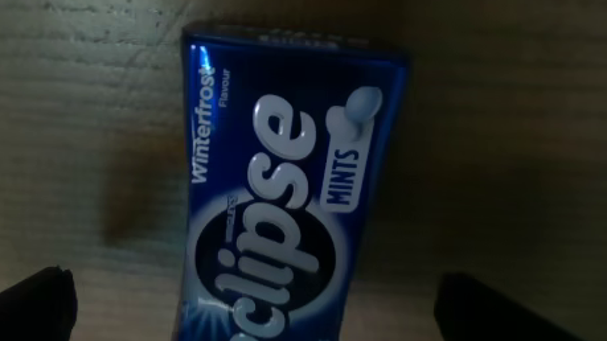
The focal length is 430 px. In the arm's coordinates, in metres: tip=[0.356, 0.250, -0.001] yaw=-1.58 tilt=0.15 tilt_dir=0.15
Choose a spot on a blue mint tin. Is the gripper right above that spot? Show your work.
Blue mint tin: at (290, 227)
Where the gripper would land: (262, 273)
Error right in the image ≈ 0.006 m
Error up in the image ≈ 0.022 m
Image right, in the arm's axes = (cos(yaw), sin(yaw)) = (cos(-1.58), sin(-1.58)) = (-0.009, -1.000)
Image up, in the arm's axes = (-sin(yaw), cos(yaw)) = (1.000, -0.009)
Move = error right × image right + error up × image up = 0.006 × (-0.009, -1.000) + 0.022 × (1.000, -0.009) = (0.022, -0.006) m
New position = tip + move = (0.356, 0.250) + (0.022, -0.006) = (0.378, 0.244) m
Length of the move = √(0.022² + (-0.006)²) = 0.023 m
Lined up (within 0.02 m)? 0.023 ≥ 0.02, so no
